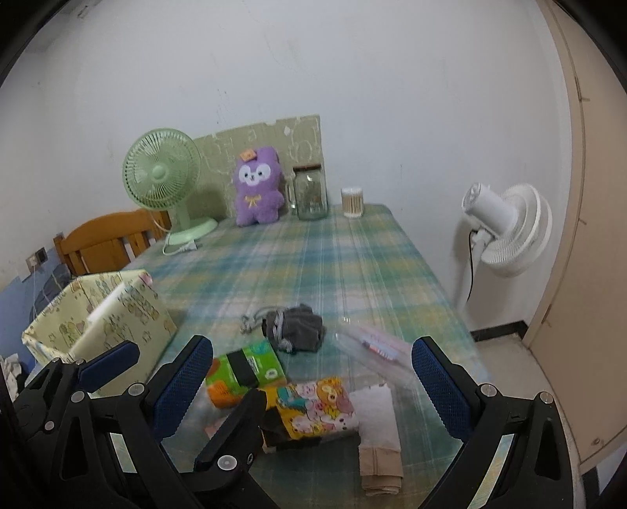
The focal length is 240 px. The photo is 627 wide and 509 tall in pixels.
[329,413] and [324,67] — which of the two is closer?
[329,413]

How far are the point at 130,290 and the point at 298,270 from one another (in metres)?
0.258

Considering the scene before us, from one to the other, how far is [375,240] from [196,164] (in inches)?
18.51

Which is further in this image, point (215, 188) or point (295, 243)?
point (215, 188)

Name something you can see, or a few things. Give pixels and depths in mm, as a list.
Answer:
- socks (377,417): 156 mm

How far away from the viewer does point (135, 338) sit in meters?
0.204

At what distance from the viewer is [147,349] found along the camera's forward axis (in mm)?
223

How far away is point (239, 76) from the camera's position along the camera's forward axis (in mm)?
516

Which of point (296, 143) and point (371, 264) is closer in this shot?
point (371, 264)

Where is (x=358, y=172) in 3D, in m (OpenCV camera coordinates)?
(0.137, -0.281, 0.656)

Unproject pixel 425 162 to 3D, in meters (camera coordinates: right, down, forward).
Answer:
(0.344, -0.321, 0.618)

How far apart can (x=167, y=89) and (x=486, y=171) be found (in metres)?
1.091

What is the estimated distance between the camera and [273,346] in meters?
0.237

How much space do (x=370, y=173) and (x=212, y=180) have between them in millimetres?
490

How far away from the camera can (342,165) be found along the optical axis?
0.647 metres

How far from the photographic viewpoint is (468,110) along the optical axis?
0.509 meters

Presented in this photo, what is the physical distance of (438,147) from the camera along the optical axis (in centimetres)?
58.8

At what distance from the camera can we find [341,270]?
15.07 inches
